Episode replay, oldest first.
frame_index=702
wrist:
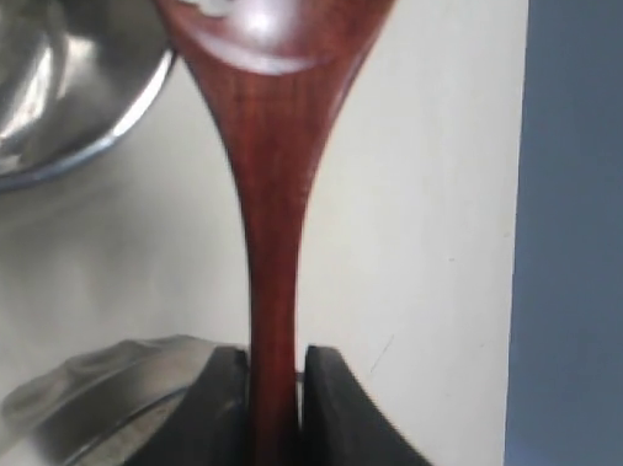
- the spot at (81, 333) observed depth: 7 inches
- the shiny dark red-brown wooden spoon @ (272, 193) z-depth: 4 inches
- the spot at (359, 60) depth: 4 inches
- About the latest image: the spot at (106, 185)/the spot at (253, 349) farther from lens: The spot at (106, 185)
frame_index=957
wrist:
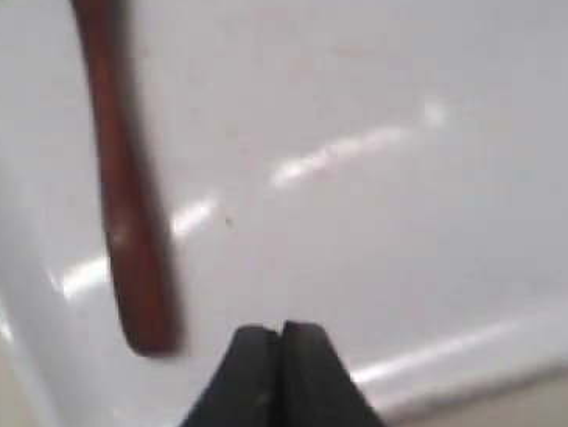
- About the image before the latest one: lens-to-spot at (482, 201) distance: 14 inches
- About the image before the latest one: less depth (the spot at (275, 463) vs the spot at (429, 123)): The spot at (275, 463)
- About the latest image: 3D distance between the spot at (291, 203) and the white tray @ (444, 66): 2 inches
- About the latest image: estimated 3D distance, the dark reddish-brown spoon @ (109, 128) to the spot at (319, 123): 2 inches
